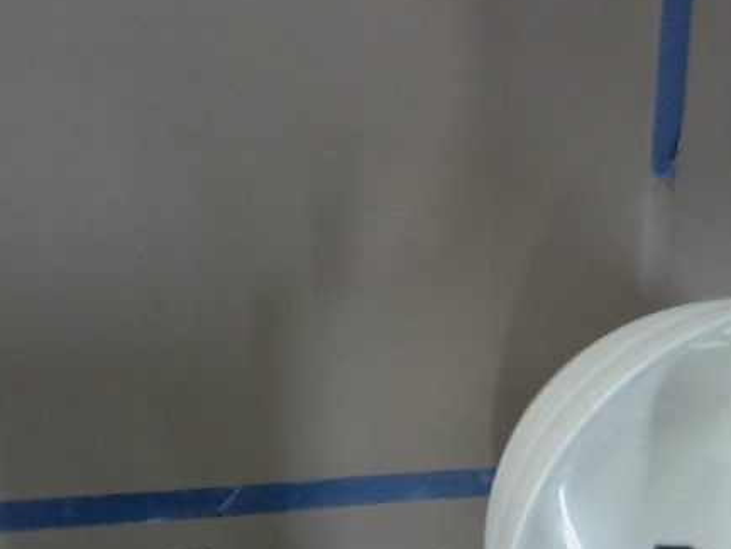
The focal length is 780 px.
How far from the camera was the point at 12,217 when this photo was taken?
21.6cm

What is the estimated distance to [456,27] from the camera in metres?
0.224

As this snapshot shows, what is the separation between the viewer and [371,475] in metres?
0.247

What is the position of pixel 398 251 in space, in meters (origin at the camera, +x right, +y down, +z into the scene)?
(0.010, -0.007, 0.234)

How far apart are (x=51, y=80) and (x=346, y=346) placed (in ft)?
0.362

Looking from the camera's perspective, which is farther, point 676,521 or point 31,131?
point 676,521

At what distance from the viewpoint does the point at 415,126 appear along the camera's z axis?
0.228m

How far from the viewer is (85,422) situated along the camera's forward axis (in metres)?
0.230

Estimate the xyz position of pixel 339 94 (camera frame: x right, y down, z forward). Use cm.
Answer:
(-0.7, -5.1, 22.3)

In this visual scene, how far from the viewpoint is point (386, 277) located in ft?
0.771

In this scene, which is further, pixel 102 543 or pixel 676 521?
pixel 676 521

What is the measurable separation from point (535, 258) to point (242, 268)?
0.089 metres

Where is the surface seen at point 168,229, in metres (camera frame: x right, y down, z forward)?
(-0.056, -0.013, 0.223)

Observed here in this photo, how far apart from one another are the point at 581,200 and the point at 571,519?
102mm

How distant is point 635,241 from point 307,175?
0.344ft

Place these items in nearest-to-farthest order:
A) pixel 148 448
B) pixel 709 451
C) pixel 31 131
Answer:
1. pixel 31 131
2. pixel 148 448
3. pixel 709 451

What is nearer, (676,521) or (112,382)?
(112,382)

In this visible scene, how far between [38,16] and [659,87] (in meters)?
0.177

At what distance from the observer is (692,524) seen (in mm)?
264

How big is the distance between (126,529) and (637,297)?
0.572 feet

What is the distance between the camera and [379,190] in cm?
23.0

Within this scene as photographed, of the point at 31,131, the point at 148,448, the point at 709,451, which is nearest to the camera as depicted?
the point at 31,131

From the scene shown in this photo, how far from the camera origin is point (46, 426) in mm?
228
